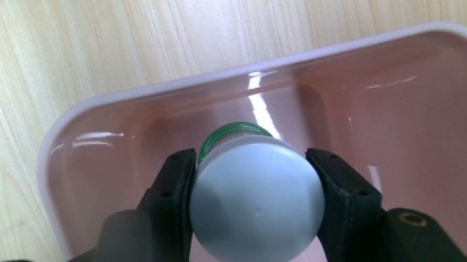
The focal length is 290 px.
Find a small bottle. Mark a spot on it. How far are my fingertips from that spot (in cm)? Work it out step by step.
Where the fingertips would meet: pixel (247, 171), depth ≈ 11.2 cm
Small bottle: pixel (257, 203), depth ≈ 8.1 cm
Forward = object depth - fingertip depth = 8.1 - 11.2 = -3.1 cm
Right of the fingertips ≈ 0.0 cm
Down from the fingertips ≈ 0.7 cm
Total distance = √(forward² + right² + down²) = √((-3.1)² + 0.0² + 0.7²) = 3.2 cm
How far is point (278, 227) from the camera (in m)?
0.082
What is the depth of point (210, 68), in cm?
21.2
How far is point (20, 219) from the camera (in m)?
0.214
